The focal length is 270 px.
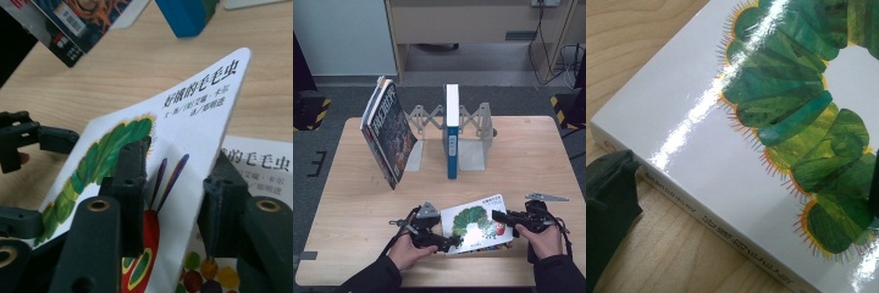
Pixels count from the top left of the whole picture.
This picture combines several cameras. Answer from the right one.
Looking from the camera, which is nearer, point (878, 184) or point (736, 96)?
point (878, 184)

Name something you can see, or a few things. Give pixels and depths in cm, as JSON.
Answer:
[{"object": "cover", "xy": [806, 110], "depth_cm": 10.3}]

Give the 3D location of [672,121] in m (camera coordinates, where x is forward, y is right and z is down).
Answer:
(0.101, -0.023, -0.010)

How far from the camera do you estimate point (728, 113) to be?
107 mm

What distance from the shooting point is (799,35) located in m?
0.116

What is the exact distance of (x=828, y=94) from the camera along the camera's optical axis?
0.107 metres

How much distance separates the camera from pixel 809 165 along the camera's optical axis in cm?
10.6

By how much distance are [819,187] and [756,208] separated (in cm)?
2.7

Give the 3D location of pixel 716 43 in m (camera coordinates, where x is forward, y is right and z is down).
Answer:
(0.107, -0.007, -0.042)

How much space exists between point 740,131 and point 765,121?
0.037 feet

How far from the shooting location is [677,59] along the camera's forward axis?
0.106 m

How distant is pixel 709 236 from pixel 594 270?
0.047 m

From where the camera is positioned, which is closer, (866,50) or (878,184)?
(878,184)

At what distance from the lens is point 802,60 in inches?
4.36

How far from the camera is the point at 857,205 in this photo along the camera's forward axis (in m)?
0.095

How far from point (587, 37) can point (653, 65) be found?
0.055 m

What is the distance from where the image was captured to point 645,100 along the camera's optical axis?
0.101 metres

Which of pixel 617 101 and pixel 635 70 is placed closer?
pixel 617 101
